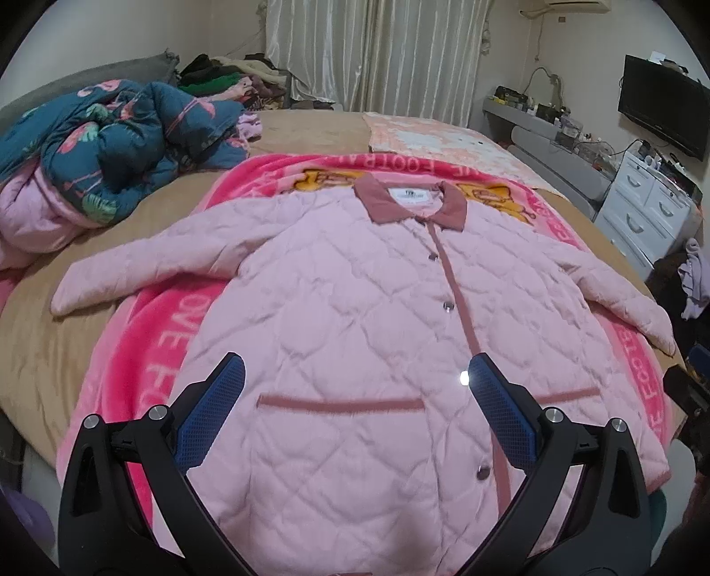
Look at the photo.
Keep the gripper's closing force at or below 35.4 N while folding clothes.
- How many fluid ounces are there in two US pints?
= 32 fluid ounces
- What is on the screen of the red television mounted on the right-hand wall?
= The television on the wall is black rather than red, and its screen looks dark.
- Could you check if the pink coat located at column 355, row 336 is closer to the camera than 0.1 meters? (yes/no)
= No.
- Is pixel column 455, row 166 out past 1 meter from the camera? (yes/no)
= No.
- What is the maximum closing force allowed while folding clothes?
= 35.4 N
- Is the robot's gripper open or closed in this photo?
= The gripper is open, with a wide gap between its two fingers.
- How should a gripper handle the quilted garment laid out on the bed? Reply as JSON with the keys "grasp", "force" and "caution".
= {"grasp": "pinch a fold of the fabric at a shoulder or the hem", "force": "gentle but firm enough that the fabric doesn't slip", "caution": "avoid pulling on the buttons or snagging the stitching"}
